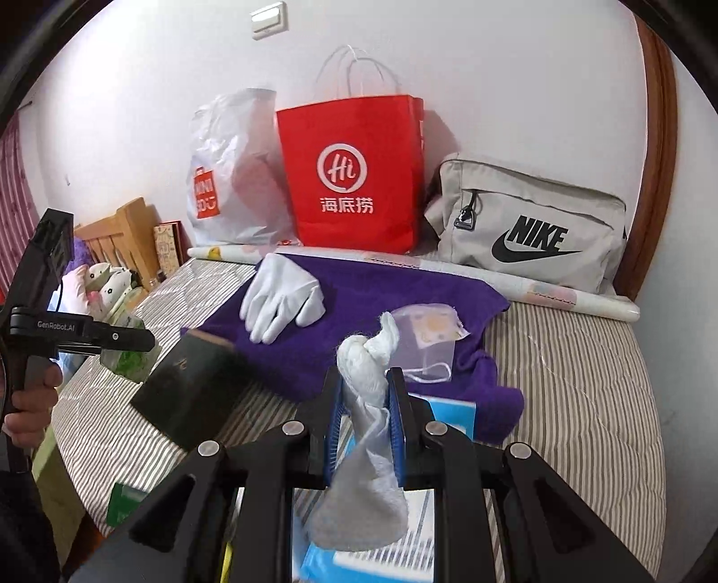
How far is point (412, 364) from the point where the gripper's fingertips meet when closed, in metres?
0.162

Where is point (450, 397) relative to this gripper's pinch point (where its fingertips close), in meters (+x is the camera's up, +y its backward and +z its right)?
(-0.049, -0.109, 0.079)

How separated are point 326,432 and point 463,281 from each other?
0.322m

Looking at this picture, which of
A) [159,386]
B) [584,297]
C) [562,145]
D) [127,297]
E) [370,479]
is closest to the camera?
[370,479]

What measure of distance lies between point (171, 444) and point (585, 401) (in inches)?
18.49

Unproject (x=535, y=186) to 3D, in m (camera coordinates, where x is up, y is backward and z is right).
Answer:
(0.176, -0.326, 0.253)

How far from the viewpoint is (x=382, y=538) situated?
0.246 ft

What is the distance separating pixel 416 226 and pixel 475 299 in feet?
0.601

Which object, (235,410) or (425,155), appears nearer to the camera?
(235,410)

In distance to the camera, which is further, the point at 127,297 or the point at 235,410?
the point at 127,297

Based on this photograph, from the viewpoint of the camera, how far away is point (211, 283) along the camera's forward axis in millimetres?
464

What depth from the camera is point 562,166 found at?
373 millimetres

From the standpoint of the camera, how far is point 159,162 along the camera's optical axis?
24.63 inches

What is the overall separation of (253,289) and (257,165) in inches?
9.84

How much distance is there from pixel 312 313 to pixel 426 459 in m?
0.297

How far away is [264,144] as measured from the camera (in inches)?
16.76

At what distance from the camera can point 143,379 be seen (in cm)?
18.2

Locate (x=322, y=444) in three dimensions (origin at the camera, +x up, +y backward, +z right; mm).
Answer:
(-40, -71, -12)

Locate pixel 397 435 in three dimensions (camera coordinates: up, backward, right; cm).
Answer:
(-4.1, -8.0, 1.0)

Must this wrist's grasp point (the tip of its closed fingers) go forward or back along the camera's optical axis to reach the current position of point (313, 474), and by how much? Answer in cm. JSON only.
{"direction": "back", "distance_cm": 6.7}

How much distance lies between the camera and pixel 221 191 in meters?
0.426

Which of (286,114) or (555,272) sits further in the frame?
(286,114)

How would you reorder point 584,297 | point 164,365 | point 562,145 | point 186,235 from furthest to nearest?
point 186,235 → point 562,145 → point 584,297 → point 164,365

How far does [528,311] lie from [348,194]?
337 millimetres

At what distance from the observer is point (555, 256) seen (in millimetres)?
331

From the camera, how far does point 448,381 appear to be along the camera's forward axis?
0.843ft

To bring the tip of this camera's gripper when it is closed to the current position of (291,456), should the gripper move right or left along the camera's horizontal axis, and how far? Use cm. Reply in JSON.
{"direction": "left", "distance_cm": 2.2}
